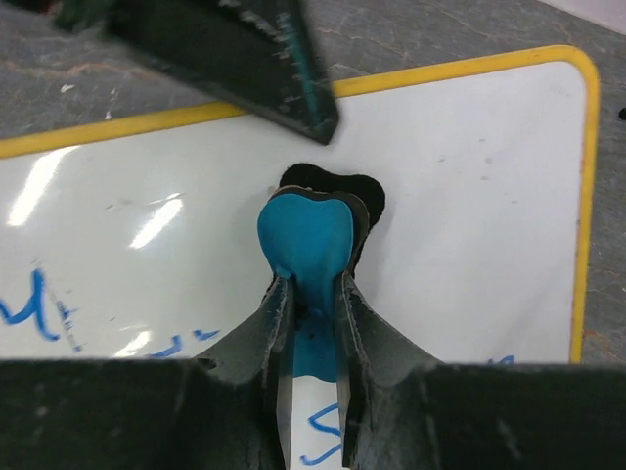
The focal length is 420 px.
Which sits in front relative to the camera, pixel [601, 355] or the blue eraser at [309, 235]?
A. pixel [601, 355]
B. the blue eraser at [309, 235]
B. the blue eraser at [309, 235]
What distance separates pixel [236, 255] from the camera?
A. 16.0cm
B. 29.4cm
A. 16.0cm
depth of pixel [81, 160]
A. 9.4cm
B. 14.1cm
B. 14.1cm
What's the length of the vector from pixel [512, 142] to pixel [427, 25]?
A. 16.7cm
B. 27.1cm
B. 27.1cm
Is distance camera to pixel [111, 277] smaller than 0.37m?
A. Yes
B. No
A. Yes
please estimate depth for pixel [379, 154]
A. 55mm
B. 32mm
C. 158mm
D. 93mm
C. 158mm
